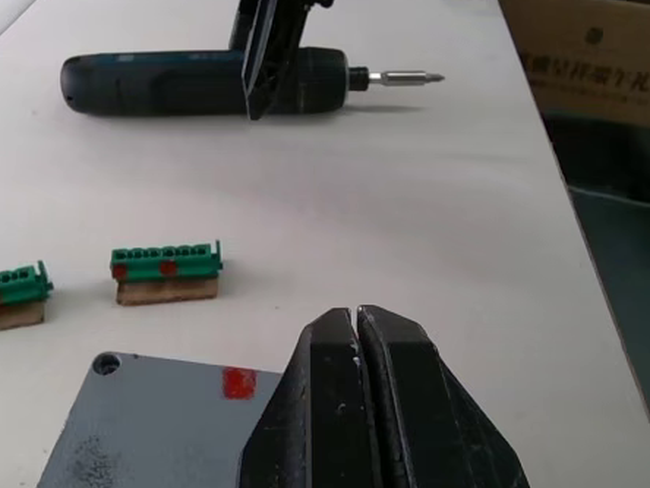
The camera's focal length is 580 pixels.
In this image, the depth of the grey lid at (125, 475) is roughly 14.0 centimeters.
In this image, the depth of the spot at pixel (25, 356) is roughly 22.9 centimeters.
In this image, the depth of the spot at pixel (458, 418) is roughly 6.7 centimeters.
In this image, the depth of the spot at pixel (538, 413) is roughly 23.0 centimeters.
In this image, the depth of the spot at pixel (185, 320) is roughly 25.0 centimeters.
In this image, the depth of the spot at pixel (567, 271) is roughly 29.0 centimeters.
